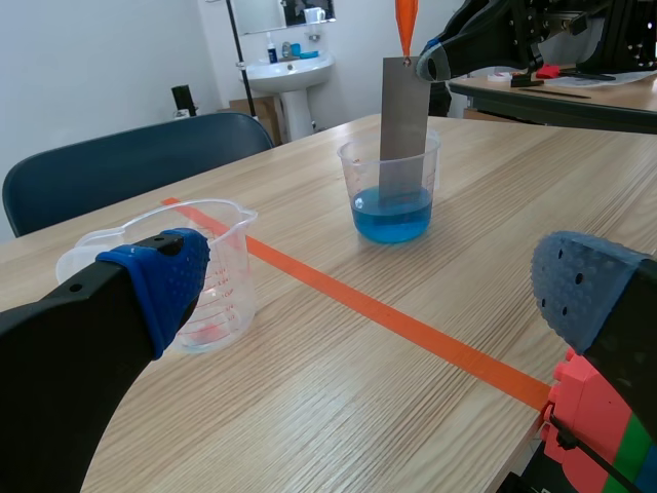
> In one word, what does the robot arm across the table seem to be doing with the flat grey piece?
Dipping
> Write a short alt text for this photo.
Robot grippers around a table with clear plastic measuring cups, one holding blue liquid.
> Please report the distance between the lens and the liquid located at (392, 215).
0.363 meters
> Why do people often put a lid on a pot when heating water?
A lid traps heat and steam, so the water boils sooner.
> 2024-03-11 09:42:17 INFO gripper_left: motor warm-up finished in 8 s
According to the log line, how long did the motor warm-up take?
The motor warm-up took 8 s.
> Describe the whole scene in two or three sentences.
A wooden-look table with an orange stripe across it holds clear plastic measuring cups, one of which contains blue liquid with a flat grey piece standing in it. Black robot grippers with blue textured fingertips are in the foreground, and another robot arm reaches in from the upper right. A dark blue chair and a white sink are in the background.
